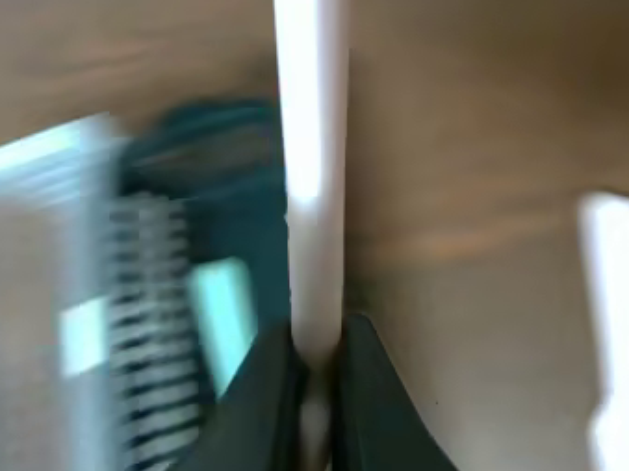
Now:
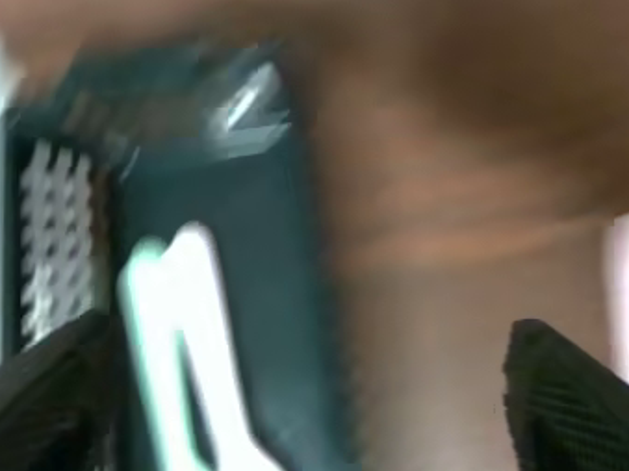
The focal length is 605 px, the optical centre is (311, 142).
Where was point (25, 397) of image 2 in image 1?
on the gripper
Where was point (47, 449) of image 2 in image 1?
on the gripper
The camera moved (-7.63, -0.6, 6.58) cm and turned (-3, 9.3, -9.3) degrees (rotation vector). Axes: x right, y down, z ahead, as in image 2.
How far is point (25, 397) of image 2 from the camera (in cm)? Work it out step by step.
Same point in image 1: it moves with the camera, so can't triangulate
Depth by eye ≈ 7.1 cm
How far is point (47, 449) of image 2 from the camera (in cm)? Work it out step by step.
Same point in image 1: it moves with the camera, so can't triangulate
Depth by eye ≈ 7.4 cm
